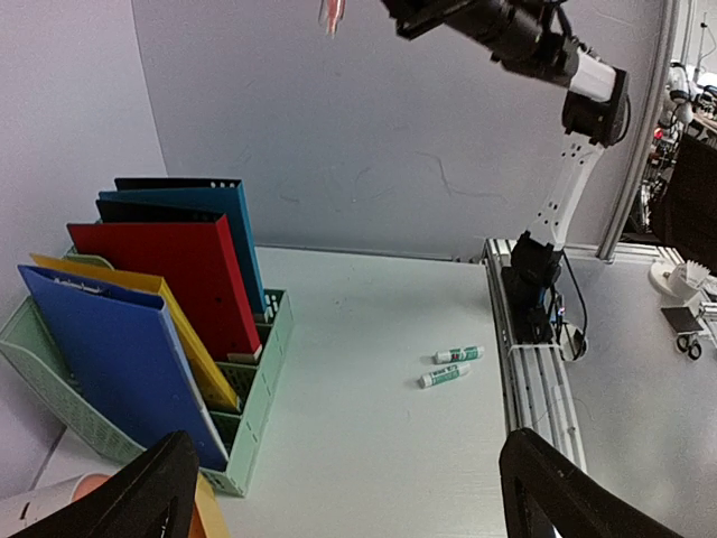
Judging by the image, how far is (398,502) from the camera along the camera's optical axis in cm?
42.6

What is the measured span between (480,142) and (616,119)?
0.954 feet

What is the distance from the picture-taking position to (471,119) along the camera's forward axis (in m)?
0.668

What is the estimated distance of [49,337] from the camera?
1.252ft

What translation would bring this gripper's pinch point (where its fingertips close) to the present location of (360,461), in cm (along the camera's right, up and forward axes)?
(1.8, -22.0, 38.4)

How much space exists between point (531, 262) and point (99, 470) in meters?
0.777

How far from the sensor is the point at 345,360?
62.0 centimetres

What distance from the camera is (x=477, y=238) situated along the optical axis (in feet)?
2.709

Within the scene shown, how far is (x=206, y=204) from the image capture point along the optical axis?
17.95 inches

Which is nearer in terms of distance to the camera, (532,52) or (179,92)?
(532,52)

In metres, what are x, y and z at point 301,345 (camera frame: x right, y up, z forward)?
(-0.079, -0.144, 0.647)

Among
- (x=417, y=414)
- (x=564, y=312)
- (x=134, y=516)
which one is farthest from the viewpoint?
(x=564, y=312)

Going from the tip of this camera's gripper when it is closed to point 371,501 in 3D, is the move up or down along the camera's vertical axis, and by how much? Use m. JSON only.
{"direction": "down", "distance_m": 0.257}

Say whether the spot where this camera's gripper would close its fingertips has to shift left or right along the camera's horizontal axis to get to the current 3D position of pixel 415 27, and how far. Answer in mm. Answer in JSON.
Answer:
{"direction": "right", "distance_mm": 54}

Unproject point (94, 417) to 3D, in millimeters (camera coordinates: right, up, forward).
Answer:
(-294, -180, 351)

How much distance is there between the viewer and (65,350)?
379 millimetres

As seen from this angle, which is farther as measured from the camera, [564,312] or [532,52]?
[564,312]

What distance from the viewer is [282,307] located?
609mm

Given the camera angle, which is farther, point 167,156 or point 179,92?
point 167,156

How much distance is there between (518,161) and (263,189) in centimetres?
55.1

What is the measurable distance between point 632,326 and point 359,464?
23.37 inches

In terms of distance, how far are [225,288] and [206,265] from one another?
3.8 cm

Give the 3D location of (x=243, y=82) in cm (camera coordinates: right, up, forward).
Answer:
(-20.8, 36.0, 68.6)

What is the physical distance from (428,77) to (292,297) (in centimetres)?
49.4

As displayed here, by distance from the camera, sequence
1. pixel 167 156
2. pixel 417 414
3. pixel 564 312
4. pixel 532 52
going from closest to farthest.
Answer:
pixel 532 52 < pixel 417 414 < pixel 564 312 < pixel 167 156

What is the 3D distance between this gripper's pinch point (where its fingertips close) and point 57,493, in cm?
30.4

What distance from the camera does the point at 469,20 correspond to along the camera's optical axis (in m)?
0.258
